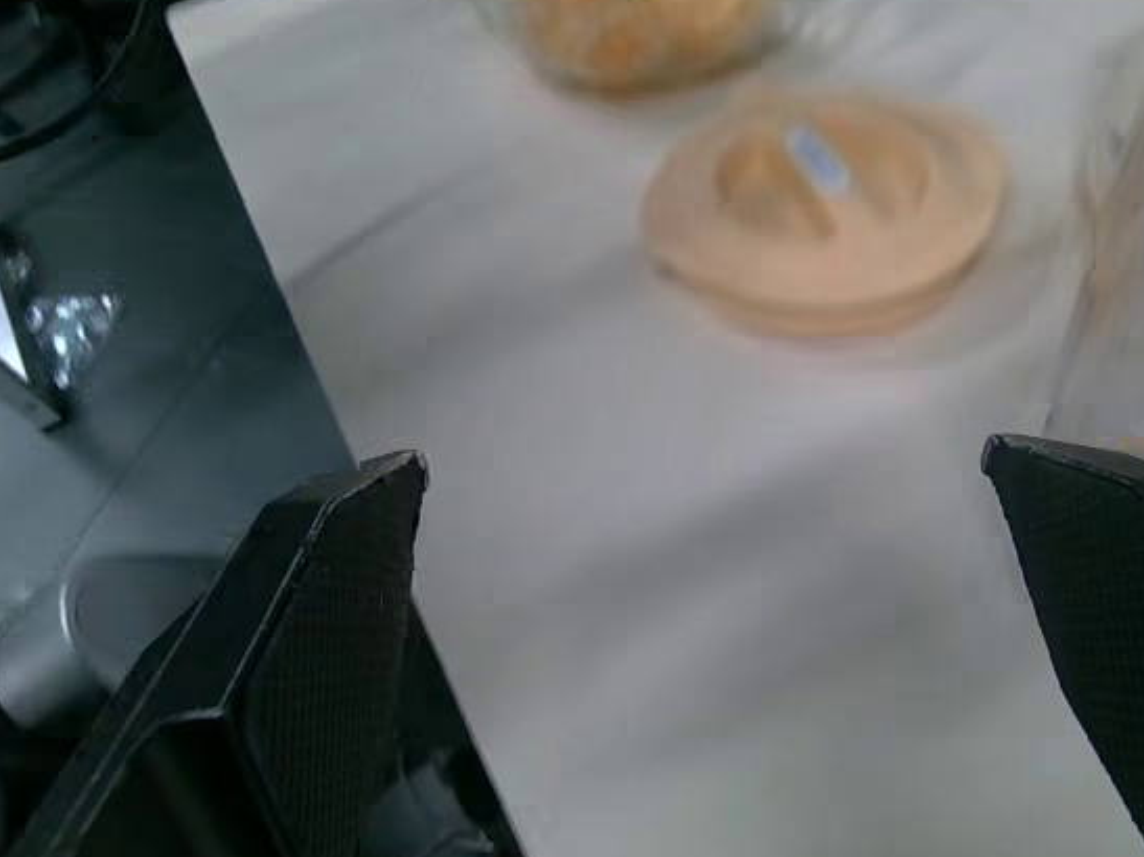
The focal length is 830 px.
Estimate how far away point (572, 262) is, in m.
0.33
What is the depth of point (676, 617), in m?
0.23
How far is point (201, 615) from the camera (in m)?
0.06
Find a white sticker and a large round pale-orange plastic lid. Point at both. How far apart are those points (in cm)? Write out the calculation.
White sticker: pixel (816, 155), depth ≈ 32.1 cm
Large round pale-orange plastic lid: pixel (820, 216), depth ≈ 30.5 cm
Gap across the image ≈ 2.8 cm
Depth gap = 32.1 - 30.5 = 1.6 cm
Distance = √(gap across the image² + depth gap²) = √(2.8² + 1.6²) = 3.2 cm
